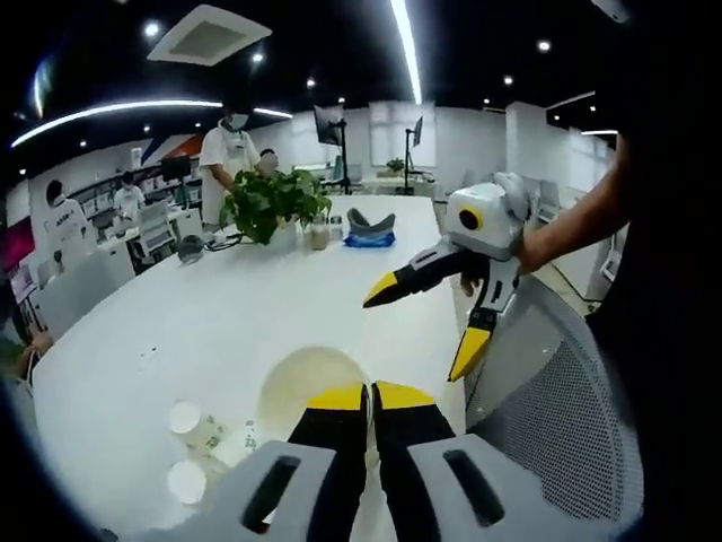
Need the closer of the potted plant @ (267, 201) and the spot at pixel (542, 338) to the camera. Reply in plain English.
Looking at the potted plant @ (267, 201) and the spot at pixel (542, 338), the camera sits closer to the spot at pixel (542, 338).

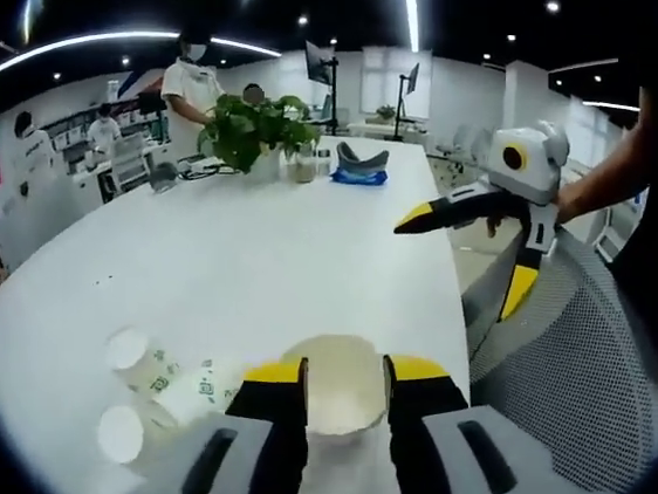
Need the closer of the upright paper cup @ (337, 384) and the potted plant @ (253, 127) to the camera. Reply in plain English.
Looking at the upright paper cup @ (337, 384) and the potted plant @ (253, 127), the camera sits closer to the upright paper cup.

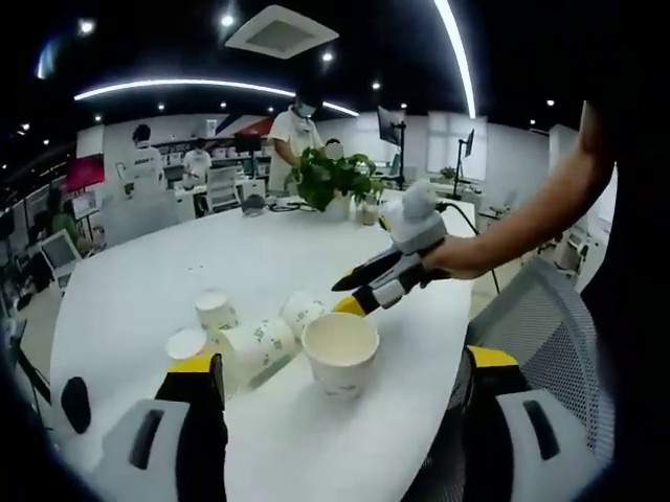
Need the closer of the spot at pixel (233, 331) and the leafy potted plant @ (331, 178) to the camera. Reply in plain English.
Looking at the spot at pixel (233, 331) and the leafy potted plant @ (331, 178), the camera sits closer to the spot at pixel (233, 331).

